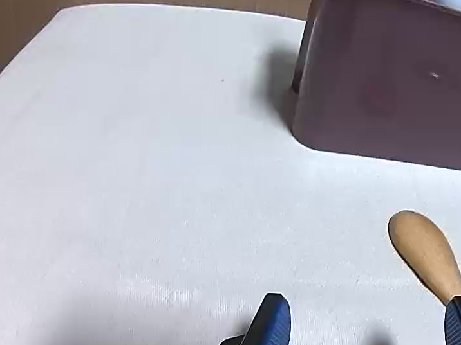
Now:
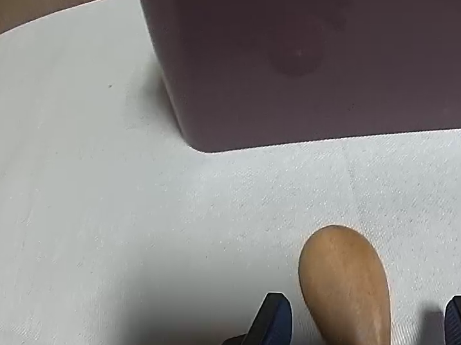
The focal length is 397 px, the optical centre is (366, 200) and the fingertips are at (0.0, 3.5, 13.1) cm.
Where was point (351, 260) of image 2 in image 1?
[424, 234]
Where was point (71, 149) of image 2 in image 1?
[191, 118]
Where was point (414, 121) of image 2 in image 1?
[456, 161]
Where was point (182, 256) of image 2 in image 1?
[298, 216]
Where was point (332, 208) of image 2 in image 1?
[404, 204]
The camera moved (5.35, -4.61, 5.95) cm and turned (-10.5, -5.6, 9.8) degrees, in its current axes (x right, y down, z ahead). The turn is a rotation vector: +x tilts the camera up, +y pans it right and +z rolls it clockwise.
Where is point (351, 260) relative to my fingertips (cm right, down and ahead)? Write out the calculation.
Match in image 1: (424, 234)
Lens distortion: small
Corrected for the turn = (424, 234) rotated by (10.5, 5.6, -9.8) degrees = (463, 147)
Disparity in y = 147 - 260 = -113 px
Pixels from centre = 147 - 200 = -53 px
Depth = (focal length * move down - pixels from centre * move ahead) / disparity = (397 * (-4.61) - (-53) * 5.95) / (-113) = (-1830.17 - (-315.35)) / (-113) = -1514.82 / (-113) = 13.4 cm
Right of the camera = (x - centre x) * depth / focal length = (351 - 366) * 13.4 / 397 = -0.5 cm
Down from the camera = (y - centre y) * depth / focal length = (260 - 200) * 13.4 / 397 = 2.0 cm
From the fingertips = (right, down, depth) - fingertips = (-0.5, 2.0, 13.4) - (0.0, 3.5, 13.1) = (-0.5, -1.5, 0.3) cm
If I closed now, would that point be between the fingertips? maybe
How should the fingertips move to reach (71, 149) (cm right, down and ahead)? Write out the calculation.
Match in image 1: (191, 118)
Lens distortion: too large to triangulate
Depth by eye: about 15.9 cm
Right of the camera: about -14.9 cm
Down from the camera: about -2.6 cm
From the fingertips = (right, down, depth) - fingertips = (-14.9, -2.6, 15.9) - (0.0, 3.5, 13.1) = (-14.9, -6.1, 2.8) cm
If I closed now, would that point be between the fingertips? no
